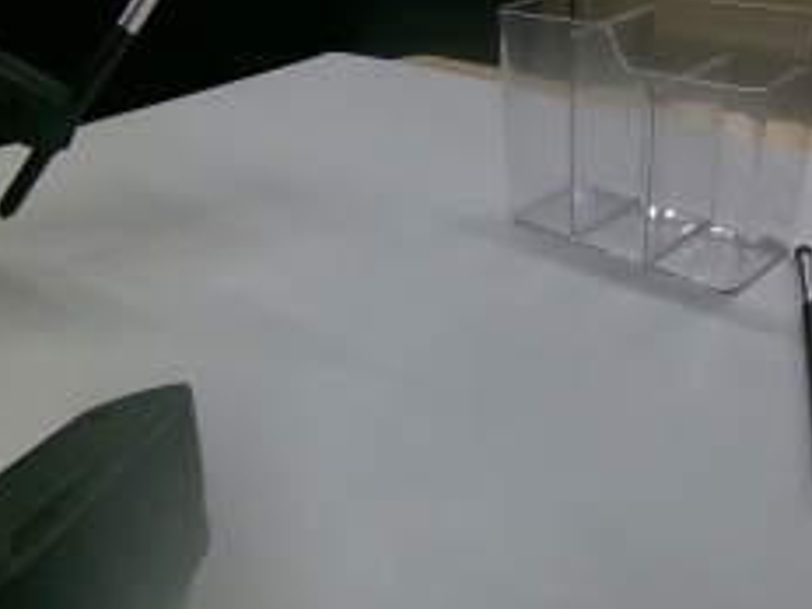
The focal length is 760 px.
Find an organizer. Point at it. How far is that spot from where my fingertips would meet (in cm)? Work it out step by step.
Where the fingertips would meet: at (559, 403), depth ≈ 11.2 cm
Organizer: at (663, 85), depth ≈ 28.7 cm
Forward = object depth - fingertip depth = 28.7 - 11.2 = 17.5 cm
Right of the fingertips ≈ 5.3 cm
Down from the fingertips ≈ -11.0 cm
Total distance = sqrt(forward^2 + right^2 + down^2) = sqrt(17.5^2 + 5.3^2 + (-11.0)^2) = 21.3 cm
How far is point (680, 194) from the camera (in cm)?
30.5
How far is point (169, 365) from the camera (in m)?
0.30
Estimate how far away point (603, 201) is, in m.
0.33
